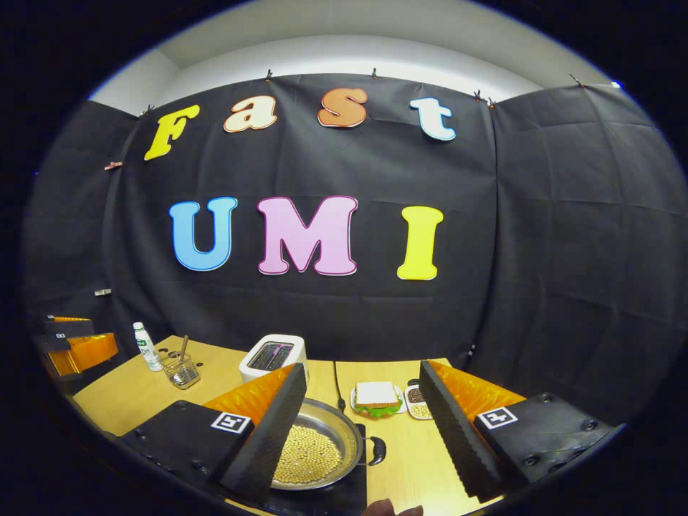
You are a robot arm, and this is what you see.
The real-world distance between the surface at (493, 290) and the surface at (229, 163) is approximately 1308 mm.
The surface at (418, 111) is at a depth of 844 mm.
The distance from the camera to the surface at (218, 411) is 64 mm.
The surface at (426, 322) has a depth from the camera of 876 mm.
